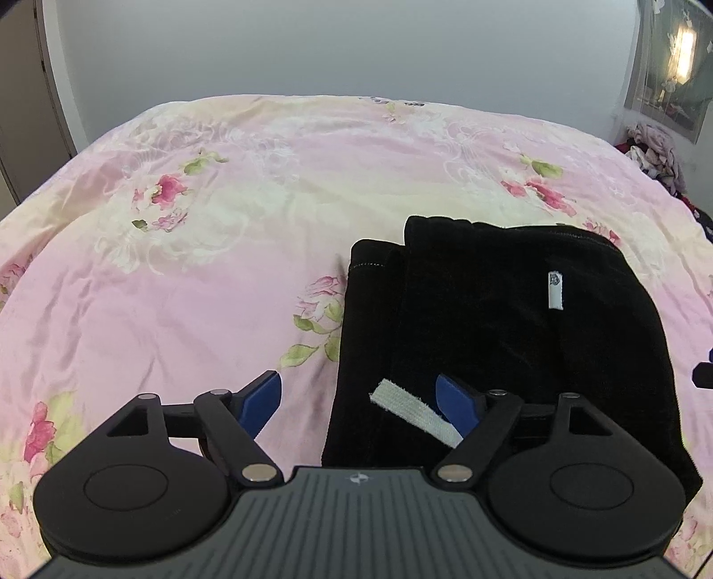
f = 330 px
pixel 133,283–the bed at 187,276 distance	7.3 cm
the bed at 187,276 distance from viewpoint	31.5 cm
pixel 201,496 z-depth	4.9 cm
closest to lens, pixel 418,37 or pixel 133,283	pixel 133,283
camera depth of pixel 171,91	147.7 cm
pixel 202,256 depth	33.2 cm
pixel 235,46 depth	128.1 cm
pixel 307,263 depth value	32.6 cm
